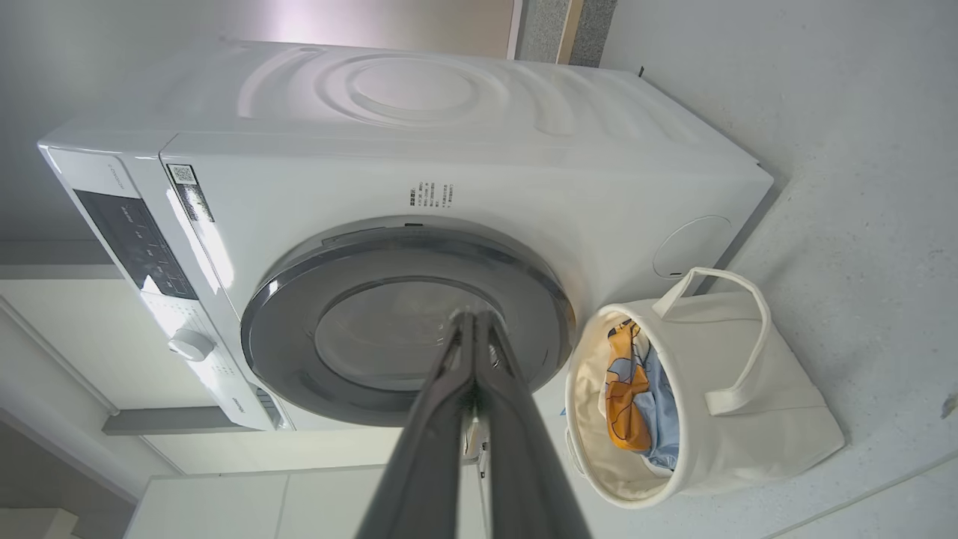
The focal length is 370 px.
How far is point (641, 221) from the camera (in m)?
0.477
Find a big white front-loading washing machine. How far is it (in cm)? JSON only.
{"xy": [334, 193], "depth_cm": 40.5}
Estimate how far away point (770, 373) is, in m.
0.405
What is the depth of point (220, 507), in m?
1.889
